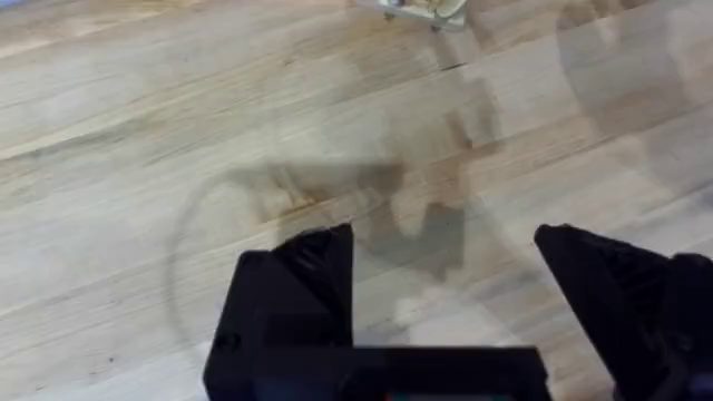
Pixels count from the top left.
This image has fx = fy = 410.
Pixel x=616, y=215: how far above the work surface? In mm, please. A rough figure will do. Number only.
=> 0
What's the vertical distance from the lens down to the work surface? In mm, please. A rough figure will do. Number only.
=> 421
